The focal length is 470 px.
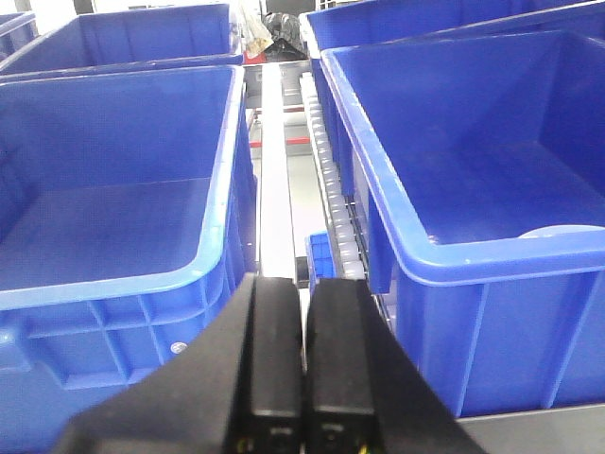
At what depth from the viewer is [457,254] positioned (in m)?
0.25

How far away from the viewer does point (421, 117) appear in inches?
26.46

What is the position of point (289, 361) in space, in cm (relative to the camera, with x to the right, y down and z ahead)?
(0.0, 3.0, 9.0)

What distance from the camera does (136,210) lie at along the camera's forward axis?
614mm

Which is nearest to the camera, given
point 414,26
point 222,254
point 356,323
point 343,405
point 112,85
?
point 343,405

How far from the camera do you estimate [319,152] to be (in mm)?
745

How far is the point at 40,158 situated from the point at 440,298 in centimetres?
56.8

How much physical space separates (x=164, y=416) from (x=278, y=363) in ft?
0.09

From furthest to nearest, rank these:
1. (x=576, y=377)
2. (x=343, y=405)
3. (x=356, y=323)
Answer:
(x=576, y=377) > (x=356, y=323) > (x=343, y=405)

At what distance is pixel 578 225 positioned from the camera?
53.0 centimetres

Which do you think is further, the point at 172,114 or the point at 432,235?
the point at 172,114

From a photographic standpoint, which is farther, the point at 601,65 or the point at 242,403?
the point at 601,65

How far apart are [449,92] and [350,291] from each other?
0.61m

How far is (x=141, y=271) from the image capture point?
518mm

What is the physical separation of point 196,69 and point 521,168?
0.46 m

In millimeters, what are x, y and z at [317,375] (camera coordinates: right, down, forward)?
(5, 30, 84)

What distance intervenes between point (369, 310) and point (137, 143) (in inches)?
22.98

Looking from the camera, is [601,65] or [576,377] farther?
[601,65]

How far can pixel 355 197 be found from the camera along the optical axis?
0.56 meters

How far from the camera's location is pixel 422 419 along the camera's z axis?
0.07 meters

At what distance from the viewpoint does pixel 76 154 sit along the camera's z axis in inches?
25.04

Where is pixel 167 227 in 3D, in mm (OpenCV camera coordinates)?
(-153, 27, 579)

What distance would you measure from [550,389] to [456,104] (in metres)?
0.44
